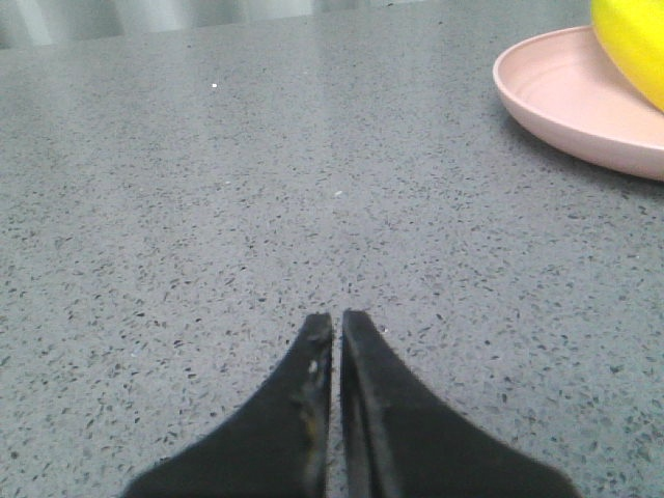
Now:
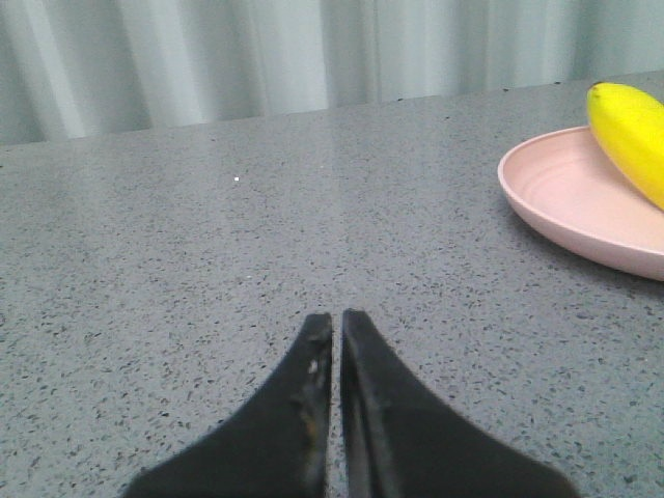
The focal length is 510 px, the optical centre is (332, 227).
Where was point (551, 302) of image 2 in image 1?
[542, 203]
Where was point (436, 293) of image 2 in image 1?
[423, 196]
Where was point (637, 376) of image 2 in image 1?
[628, 272]
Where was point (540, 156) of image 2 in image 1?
[537, 57]
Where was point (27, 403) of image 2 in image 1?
out of view
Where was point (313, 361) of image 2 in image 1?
on the gripper
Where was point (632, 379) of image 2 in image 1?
[622, 275]
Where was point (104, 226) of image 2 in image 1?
[73, 133]
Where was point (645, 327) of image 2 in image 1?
[638, 226]
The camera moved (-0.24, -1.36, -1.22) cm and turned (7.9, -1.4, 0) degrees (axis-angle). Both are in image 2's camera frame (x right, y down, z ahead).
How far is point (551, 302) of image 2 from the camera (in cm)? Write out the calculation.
Match in image 1: (542, 203)
Lens distortion: small
With the camera's turn undone = (542, 203) rotated by (-7.9, 1.4, 0) degrees = (557, 274)
Disparity in y = 274 - 302 = -28 px
Pixels from centre = 274 - 227 = 47 px
Depth = (focal length × move down - pixels from centre × move ahead) / disparity = (510 × (-1.36) - 47 × (-1.22)) / (-28) = (-693.6 - (-57.34)) / (-28) = -636.26 / (-28) = 22.7 cm
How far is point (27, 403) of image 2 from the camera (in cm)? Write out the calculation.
Match in image 1: out of view, so can't triangulate
Depth ≈ 21.5 cm
